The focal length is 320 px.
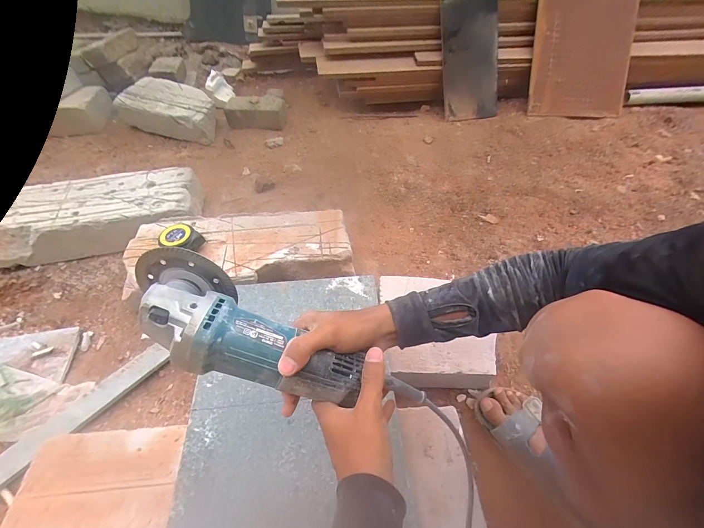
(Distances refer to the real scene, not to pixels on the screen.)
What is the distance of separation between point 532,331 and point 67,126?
1.618 meters

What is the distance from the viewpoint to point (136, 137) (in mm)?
1218

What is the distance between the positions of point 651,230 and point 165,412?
50.74 inches

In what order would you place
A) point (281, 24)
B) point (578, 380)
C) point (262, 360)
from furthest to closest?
point (281, 24) → point (262, 360) → point (578, 380)

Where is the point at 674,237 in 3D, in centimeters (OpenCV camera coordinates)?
(23.8, -2.0, 23.5)

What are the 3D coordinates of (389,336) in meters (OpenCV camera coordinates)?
(0.040, 0.078, 0.344)

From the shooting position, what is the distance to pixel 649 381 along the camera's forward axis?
0.601 ft

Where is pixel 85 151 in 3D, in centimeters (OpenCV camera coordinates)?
(-96.6, -40.9, 115.2)

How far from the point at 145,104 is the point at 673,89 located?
2208 millimetres

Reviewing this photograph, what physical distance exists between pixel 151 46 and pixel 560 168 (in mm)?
2591

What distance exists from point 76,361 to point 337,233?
0.567m

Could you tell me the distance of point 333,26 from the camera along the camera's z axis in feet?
4.612

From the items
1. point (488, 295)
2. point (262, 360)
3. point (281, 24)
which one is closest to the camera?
point (262, 360)

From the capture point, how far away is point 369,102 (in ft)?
4.556

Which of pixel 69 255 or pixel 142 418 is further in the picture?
pixel 69 255

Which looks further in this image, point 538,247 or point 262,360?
point 538,247

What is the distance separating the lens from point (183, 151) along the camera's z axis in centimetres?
113.6

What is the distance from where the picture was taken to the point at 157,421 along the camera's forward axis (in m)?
0.548

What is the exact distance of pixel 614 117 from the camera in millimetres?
1377

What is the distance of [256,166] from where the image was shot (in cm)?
109.9

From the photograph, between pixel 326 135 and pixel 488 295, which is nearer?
pixel 488 295

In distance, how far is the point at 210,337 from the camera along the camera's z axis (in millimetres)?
279

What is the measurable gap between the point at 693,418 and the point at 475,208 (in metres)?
0.817
